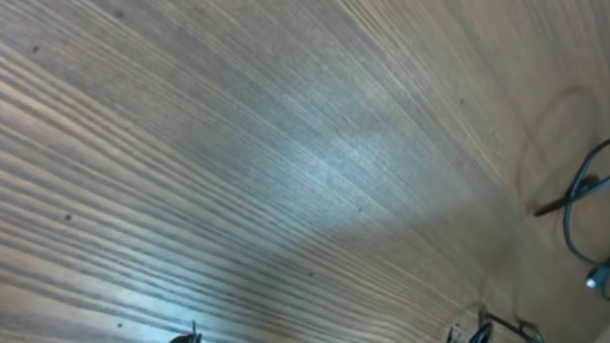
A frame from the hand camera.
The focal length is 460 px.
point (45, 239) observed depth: 25.5 centimetres.
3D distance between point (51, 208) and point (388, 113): 21.9 centimetres.
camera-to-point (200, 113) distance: 26.3 centimetres.
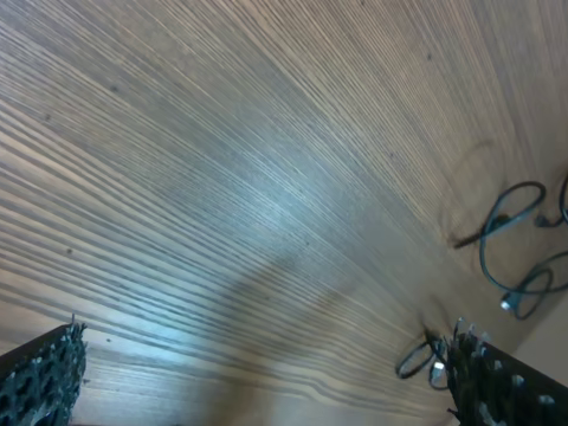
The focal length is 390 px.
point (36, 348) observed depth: 7.6 centimetres.
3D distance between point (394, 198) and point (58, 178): 30.2 centimetres.
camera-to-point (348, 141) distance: 33.0 centimetres.
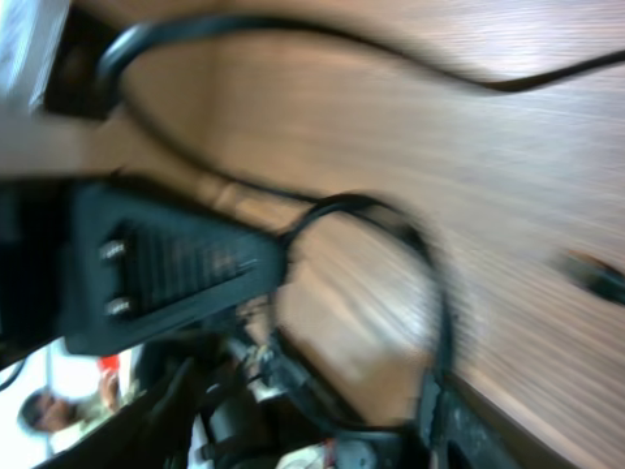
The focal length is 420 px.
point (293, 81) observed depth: 56.3 centimetres.
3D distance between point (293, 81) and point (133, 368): 206.7 centimetres.
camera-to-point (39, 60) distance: 13.9 centimetres.
